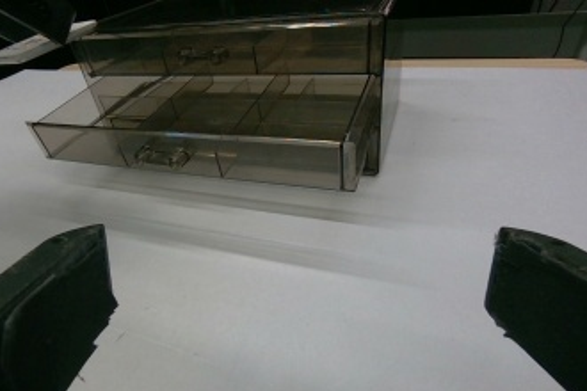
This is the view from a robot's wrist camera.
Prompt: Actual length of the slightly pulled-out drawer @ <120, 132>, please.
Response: 0.232 m

